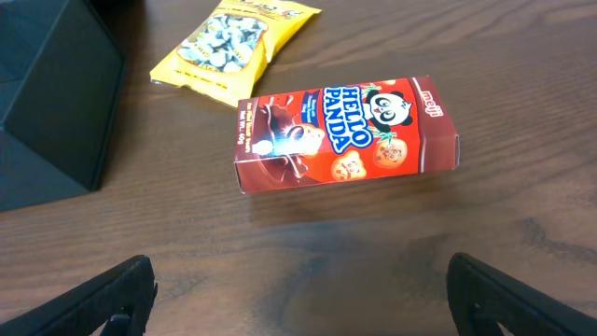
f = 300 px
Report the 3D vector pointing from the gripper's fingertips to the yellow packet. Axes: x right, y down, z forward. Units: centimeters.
(-7.3, -13.0, 18.4)

